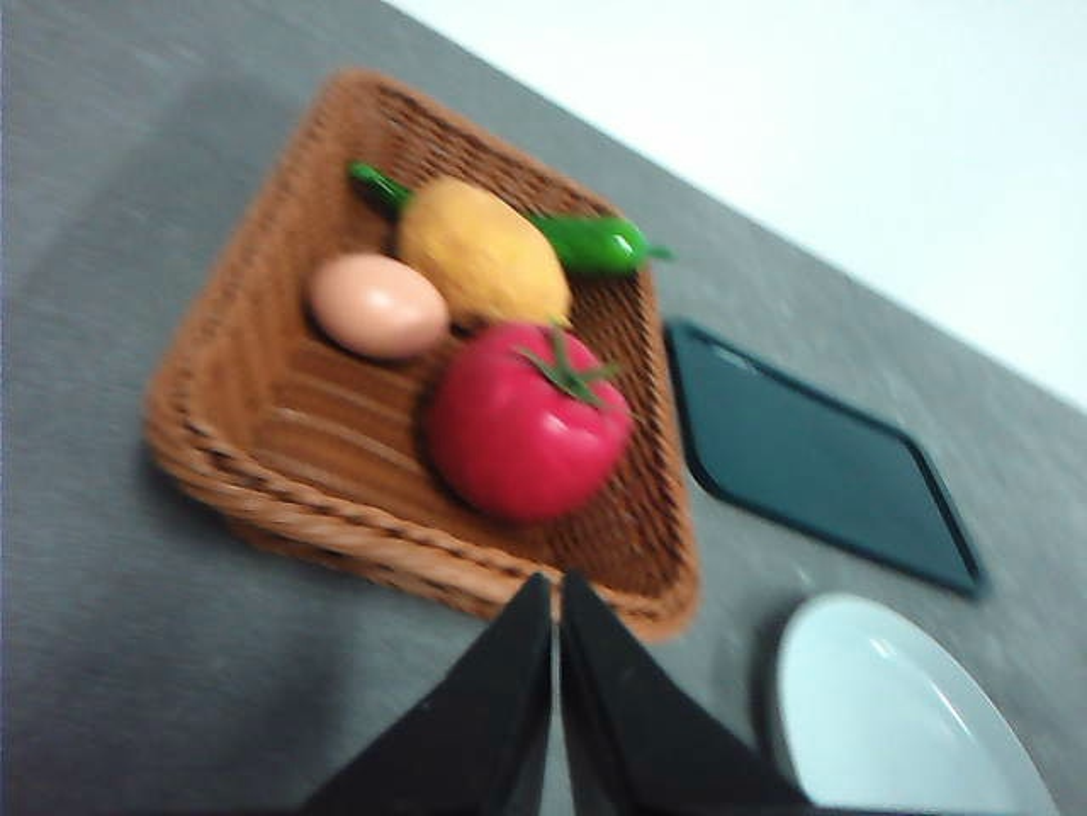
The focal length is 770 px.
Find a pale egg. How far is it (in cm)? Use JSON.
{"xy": [377, 303], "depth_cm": 31.9}
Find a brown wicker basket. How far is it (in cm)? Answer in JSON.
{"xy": [238, 374], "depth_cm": 26.3}
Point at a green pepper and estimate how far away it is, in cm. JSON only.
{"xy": [593, 242], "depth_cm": 41.6}
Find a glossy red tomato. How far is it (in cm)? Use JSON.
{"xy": [525, 425], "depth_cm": 27.6}
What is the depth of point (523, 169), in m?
0.45
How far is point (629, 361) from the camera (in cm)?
38.6
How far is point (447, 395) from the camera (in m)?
0.29
